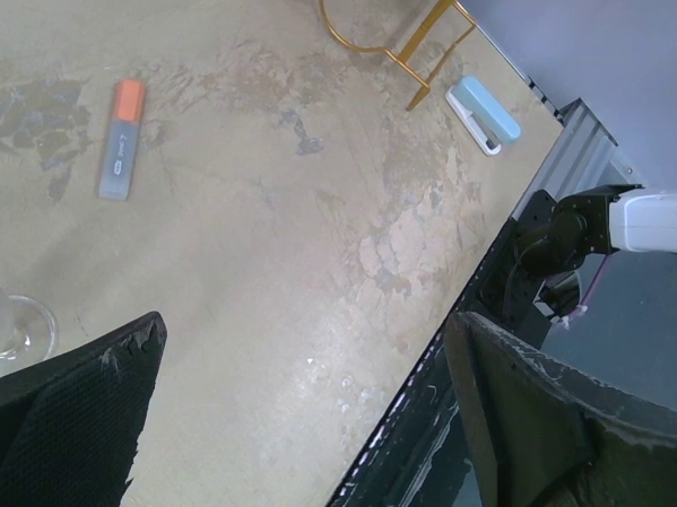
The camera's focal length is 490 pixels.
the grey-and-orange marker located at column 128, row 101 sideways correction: Left 187 millimeters.
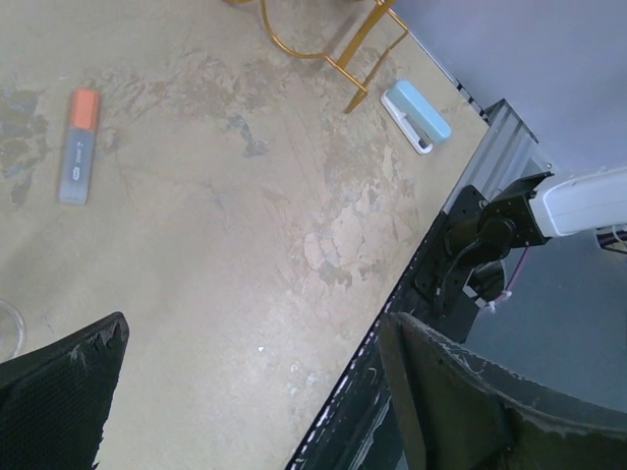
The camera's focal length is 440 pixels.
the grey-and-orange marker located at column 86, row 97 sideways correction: Left 187 millimeters.
